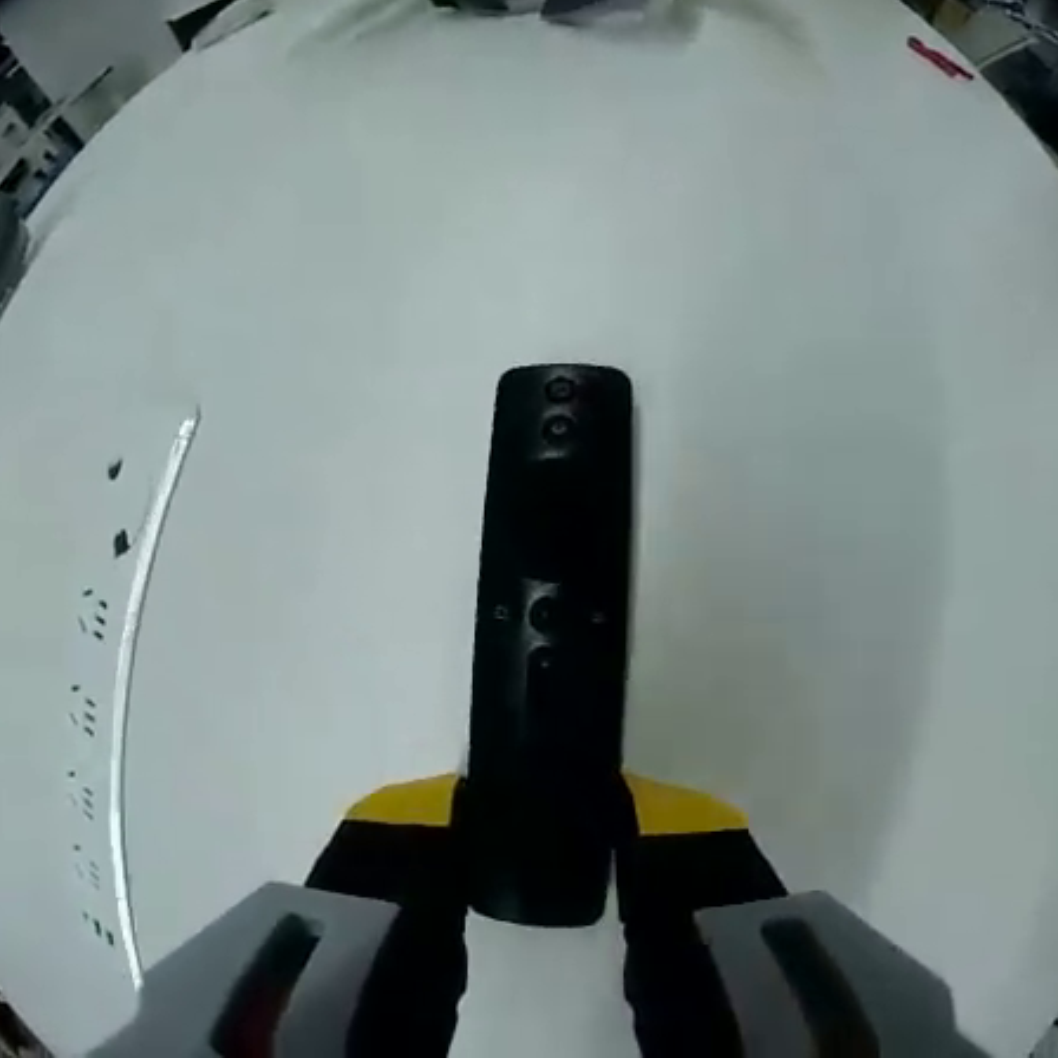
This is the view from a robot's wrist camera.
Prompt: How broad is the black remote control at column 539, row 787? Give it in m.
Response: 0.036

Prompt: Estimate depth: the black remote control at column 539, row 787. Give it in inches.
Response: 4.0

